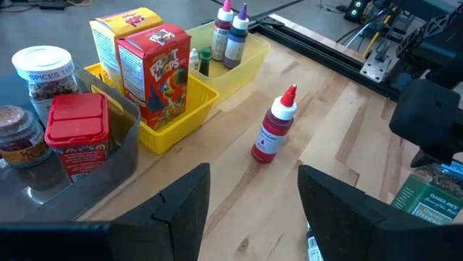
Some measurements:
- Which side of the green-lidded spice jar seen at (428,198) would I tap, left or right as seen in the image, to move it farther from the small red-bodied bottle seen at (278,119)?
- Left
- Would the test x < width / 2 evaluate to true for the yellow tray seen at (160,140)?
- Yes
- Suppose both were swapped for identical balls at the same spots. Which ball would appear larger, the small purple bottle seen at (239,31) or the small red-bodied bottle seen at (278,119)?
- The small red-bodied bottle
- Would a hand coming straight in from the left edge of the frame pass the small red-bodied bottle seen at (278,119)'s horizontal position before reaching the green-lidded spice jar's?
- Yes
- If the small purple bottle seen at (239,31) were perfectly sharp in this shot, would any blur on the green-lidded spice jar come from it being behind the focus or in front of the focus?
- In front of the focus
